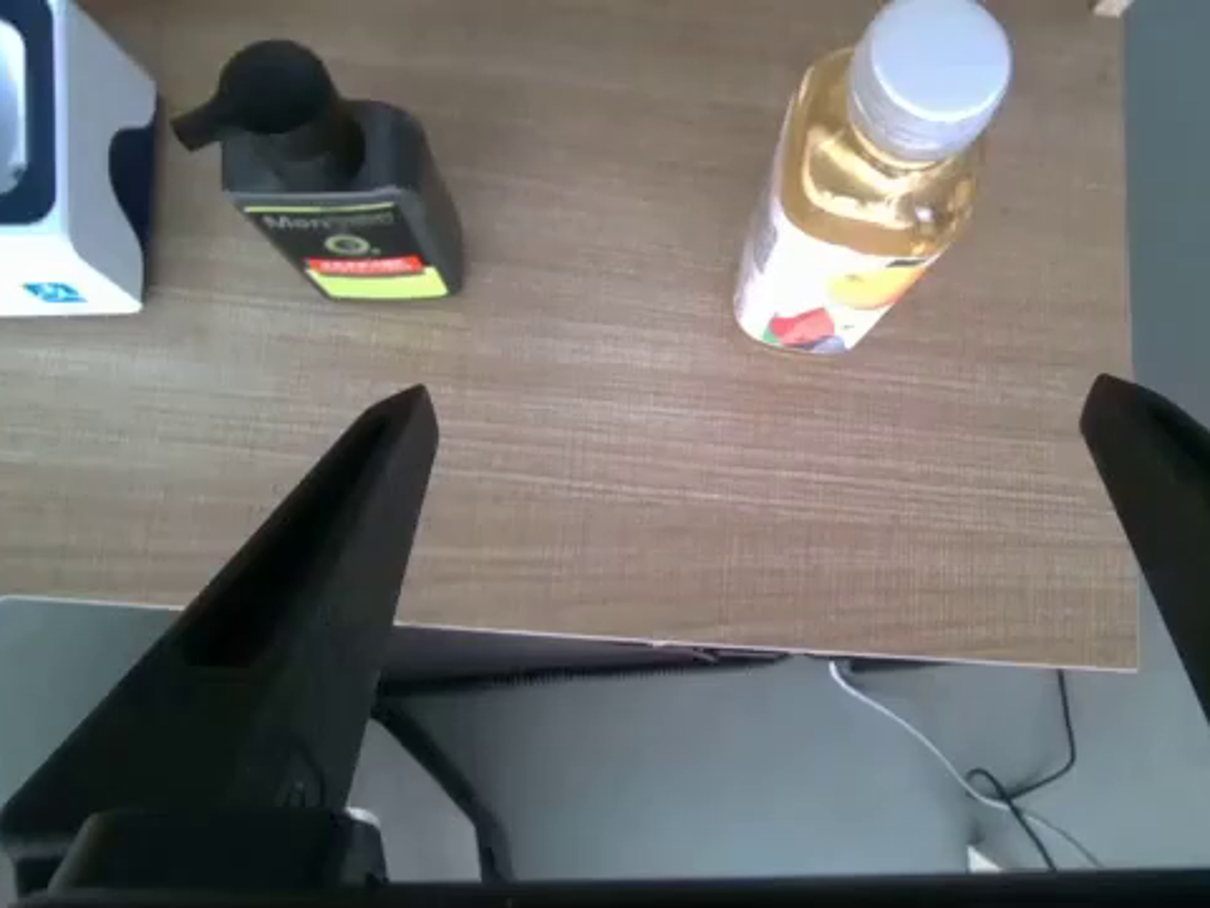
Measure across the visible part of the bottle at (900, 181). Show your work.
Real size ≈ 6.3 cm
Endpoints: (780, 144), (972, 204)
Apparent size = sqrt((972 - 780)^2 + (204 - 144)^2) = 201 px
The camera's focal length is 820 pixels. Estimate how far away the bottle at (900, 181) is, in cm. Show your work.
Distance = focal length * real size / apparent size = 820 * 6.3 / 201 = 25.7 cm
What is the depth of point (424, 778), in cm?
83.2
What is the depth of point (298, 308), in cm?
35.6
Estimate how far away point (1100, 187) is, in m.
0.42
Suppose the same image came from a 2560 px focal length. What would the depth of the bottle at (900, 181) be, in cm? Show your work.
Distance = focal length * real size / apparent size = 2560 * 6.3 / 201 = 80.2 cm
